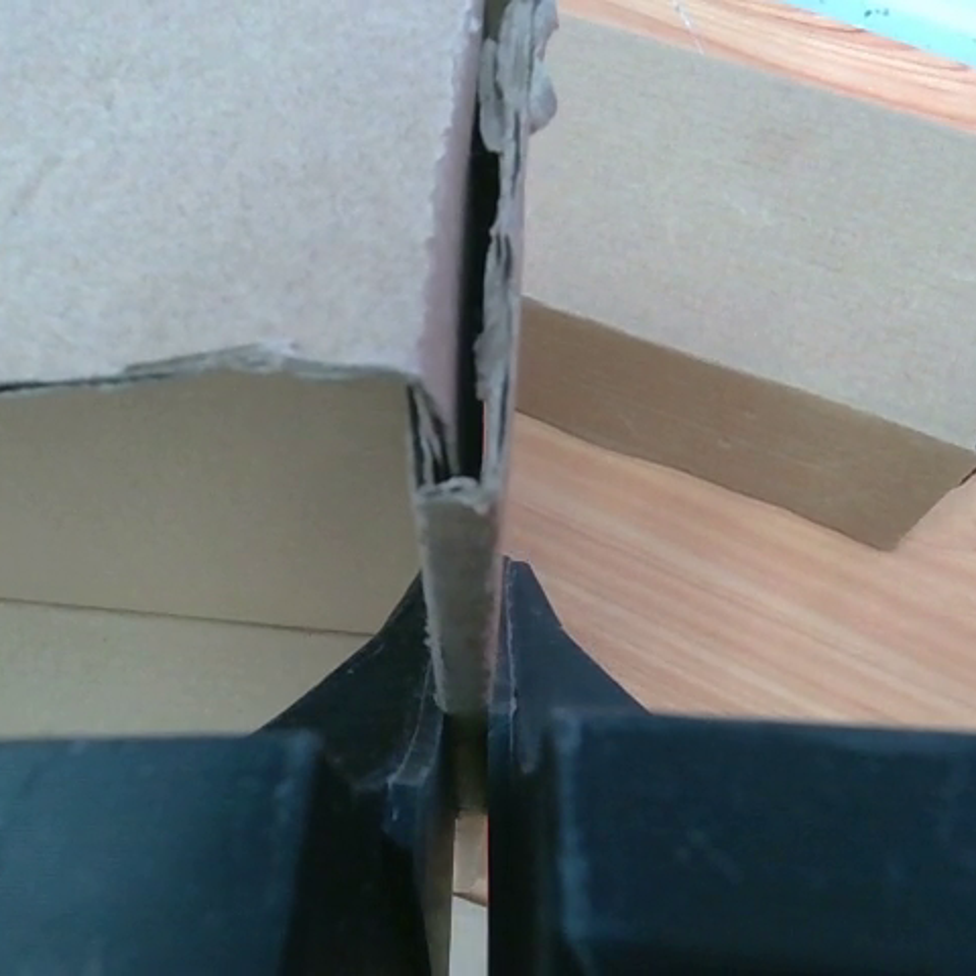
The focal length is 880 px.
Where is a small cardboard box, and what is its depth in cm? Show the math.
Location: (785, 234)
Edge pixels: (706, 478), (823, 90)
Size in pixels = sqrt((823 - 706)^2 + (478 - 90)^2) = 405 px
True size ≈ 10.9 cm
Depth = focal length * true size / size in pixels = 880 * 10.9 / 405 = 23.7 cm
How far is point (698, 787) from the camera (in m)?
0.033
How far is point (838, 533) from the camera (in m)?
0.244
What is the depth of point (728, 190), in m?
0.224
